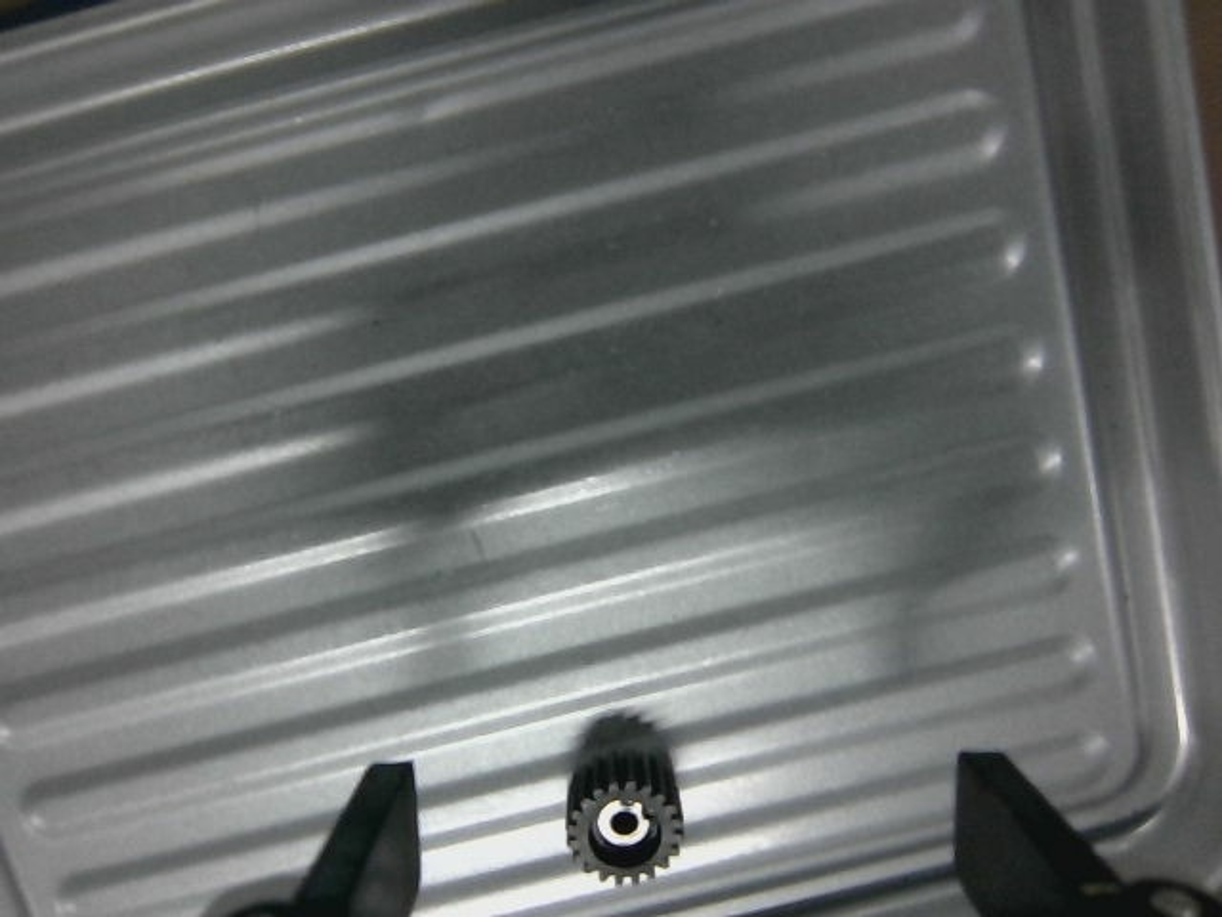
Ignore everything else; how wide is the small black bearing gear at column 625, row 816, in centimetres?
2.0 cm

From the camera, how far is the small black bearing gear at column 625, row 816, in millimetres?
164 mm

